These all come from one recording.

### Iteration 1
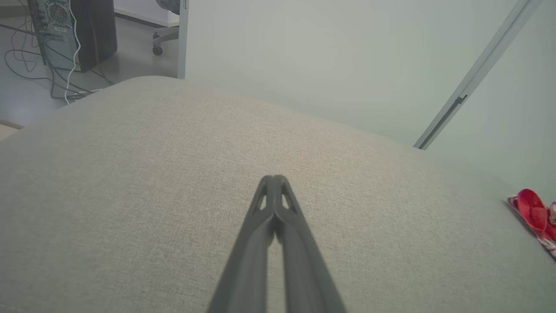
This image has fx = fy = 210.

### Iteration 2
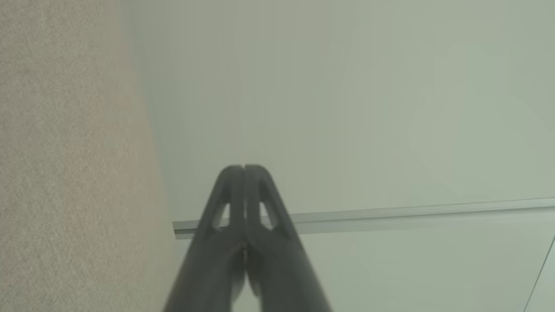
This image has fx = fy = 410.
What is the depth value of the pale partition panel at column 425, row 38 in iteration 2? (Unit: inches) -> 30.2 inches.
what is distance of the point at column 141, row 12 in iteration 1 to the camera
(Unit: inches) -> 97.8 inches.
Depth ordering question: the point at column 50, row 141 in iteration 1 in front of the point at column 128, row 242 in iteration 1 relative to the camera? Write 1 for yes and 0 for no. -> 0
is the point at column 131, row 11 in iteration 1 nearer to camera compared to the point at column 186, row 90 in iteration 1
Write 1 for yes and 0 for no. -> 0
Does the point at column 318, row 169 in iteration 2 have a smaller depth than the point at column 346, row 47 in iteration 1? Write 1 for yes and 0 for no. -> 0
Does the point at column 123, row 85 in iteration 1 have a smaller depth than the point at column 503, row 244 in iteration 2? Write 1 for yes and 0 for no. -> 1
